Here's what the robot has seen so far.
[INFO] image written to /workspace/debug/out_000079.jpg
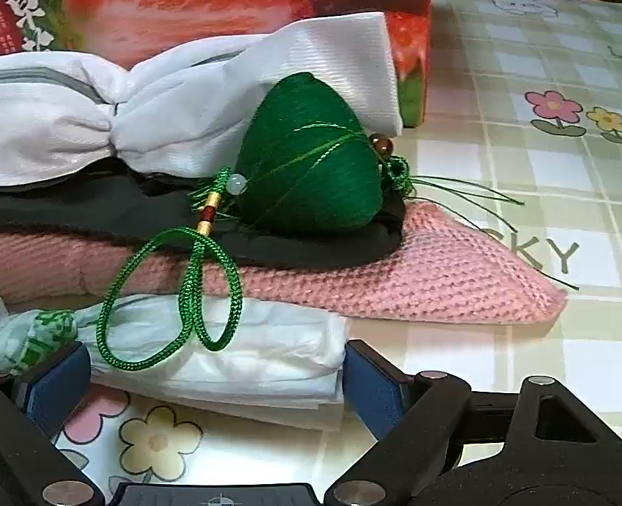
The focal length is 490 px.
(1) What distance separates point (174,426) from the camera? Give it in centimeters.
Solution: 16.9 centimeters
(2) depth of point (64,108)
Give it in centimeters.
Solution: 22.6 centimeters
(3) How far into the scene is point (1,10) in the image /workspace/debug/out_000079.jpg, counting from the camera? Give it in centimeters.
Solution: 25.5 centimeters
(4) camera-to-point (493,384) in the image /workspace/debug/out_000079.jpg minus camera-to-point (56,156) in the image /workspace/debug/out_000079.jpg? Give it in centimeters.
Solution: -5.8 centimeters
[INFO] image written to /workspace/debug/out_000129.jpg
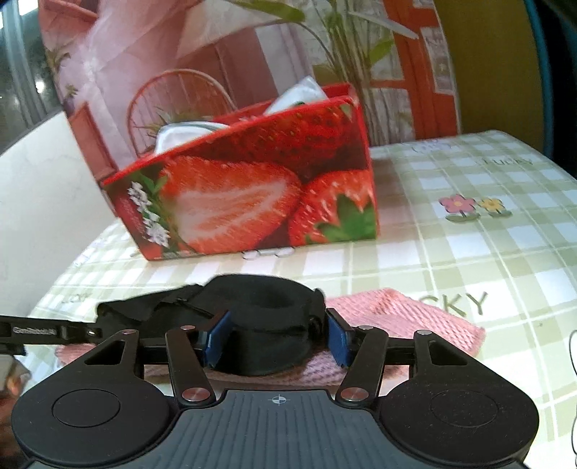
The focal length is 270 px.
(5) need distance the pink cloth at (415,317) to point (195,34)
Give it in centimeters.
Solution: 71.9 centimeters
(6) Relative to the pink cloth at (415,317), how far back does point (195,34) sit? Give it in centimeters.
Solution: 34.5 centimeters
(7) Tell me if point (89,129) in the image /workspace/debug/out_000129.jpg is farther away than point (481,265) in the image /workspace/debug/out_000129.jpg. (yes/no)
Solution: yes
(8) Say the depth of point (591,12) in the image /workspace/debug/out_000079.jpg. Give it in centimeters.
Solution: 43.0 centimeters
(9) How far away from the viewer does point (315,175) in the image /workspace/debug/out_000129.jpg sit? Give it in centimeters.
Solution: 21.8 centimeters
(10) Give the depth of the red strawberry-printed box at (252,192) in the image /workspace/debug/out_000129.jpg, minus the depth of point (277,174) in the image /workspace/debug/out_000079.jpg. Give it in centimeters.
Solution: 7.4 centimeters
